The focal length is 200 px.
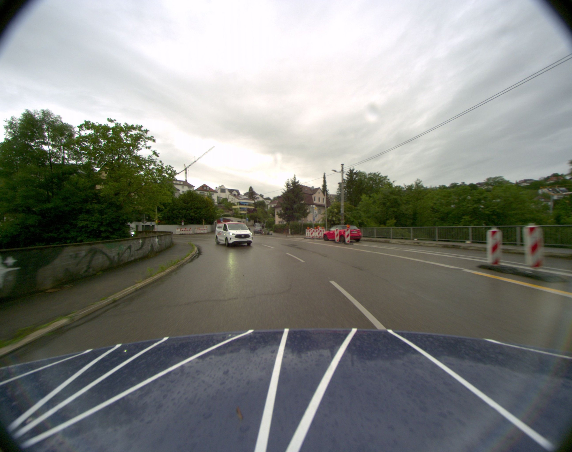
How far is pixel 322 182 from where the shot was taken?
6408cm

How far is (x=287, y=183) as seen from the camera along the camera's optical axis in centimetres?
4381

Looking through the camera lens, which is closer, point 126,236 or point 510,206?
point 126,236

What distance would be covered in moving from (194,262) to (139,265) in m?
2.13

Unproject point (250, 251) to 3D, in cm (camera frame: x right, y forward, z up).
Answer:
(-243, 1328, -154)

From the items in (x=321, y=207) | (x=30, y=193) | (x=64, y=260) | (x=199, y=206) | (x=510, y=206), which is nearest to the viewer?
(x=64, y=260)

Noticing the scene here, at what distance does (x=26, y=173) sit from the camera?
710 inches

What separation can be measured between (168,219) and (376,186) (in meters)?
62.2

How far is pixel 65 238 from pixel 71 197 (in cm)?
431

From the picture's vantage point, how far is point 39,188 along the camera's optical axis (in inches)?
741

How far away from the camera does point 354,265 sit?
782 cm

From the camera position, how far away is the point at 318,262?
8596 mm

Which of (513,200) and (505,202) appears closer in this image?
(505,202)

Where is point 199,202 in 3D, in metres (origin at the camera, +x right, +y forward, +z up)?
(-19.26, 43.98, 5.74)

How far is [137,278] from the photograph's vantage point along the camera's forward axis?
5.50m

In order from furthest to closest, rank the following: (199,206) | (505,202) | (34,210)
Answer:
1. (199,206)
2. (505,202)
3. (34,210)

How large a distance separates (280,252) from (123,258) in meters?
7.42

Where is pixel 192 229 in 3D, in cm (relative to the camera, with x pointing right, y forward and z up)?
(-1893, 4000, -19)

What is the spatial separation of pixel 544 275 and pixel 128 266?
44.6ft

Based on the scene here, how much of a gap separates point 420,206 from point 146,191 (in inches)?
1909

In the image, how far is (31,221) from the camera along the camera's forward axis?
18543 mm

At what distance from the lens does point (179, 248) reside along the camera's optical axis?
1475cm
